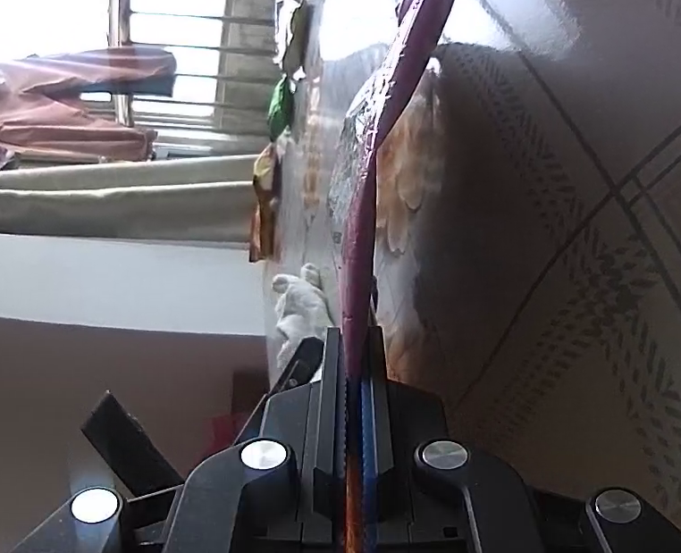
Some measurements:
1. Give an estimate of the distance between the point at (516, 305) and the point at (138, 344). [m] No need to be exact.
~1.3m
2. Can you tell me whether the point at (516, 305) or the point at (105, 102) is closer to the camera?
the point at (516, 305)
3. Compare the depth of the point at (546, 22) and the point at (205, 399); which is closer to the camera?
the point at (546, 22)
